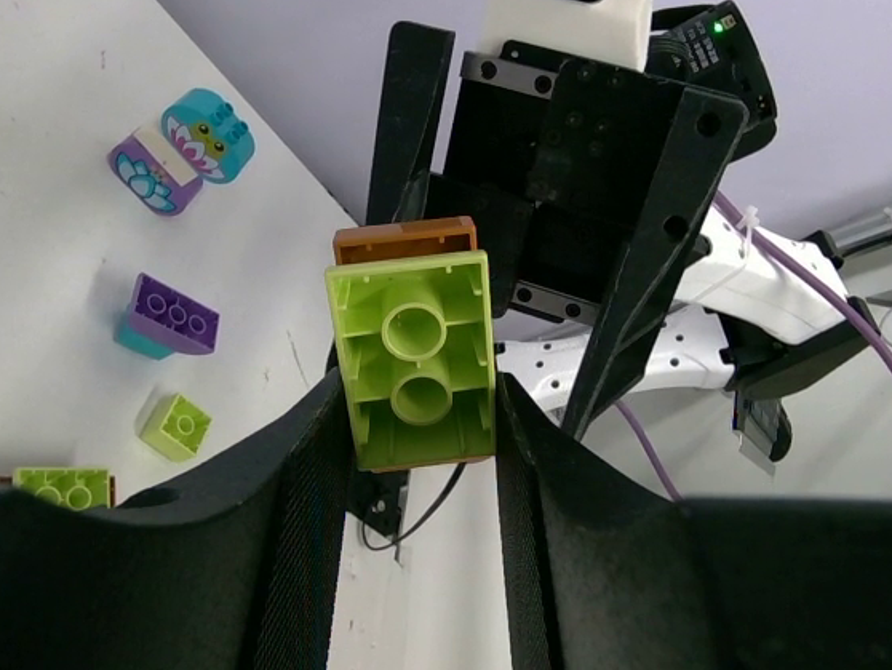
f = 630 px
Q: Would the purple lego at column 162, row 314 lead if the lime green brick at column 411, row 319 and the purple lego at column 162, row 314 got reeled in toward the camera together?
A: no
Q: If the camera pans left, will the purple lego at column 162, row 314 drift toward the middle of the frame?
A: yes
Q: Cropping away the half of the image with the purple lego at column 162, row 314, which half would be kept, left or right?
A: right
